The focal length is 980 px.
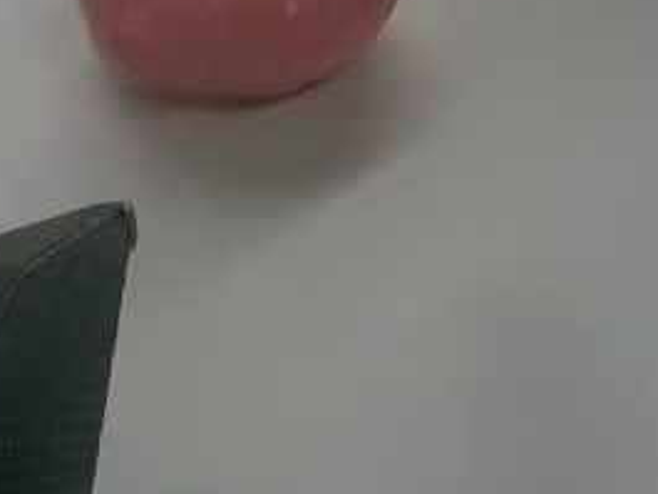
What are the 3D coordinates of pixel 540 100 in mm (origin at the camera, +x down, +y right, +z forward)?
(-30, 43, 197)

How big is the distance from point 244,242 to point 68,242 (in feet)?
0.32

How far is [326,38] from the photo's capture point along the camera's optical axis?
0.17m

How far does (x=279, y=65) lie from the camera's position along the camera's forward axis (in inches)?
6.75

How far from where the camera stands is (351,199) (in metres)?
0.18

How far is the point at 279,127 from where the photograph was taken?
0.19 metres

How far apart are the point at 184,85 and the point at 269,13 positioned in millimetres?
26

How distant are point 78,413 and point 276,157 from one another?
11.0 cm

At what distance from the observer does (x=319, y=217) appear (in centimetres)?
18.4

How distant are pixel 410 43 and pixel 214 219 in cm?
5.8

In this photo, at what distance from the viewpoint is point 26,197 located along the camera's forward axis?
0.614 feet

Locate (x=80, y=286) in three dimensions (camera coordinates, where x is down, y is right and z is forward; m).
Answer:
(0.003, -0.022, 0.088)

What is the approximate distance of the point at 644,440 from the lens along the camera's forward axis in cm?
16.0

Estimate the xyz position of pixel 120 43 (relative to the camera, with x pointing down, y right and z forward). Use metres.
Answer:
(-0.037, -0.037, 0.176)

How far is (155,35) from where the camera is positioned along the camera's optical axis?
169 mm

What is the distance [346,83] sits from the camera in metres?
0.20
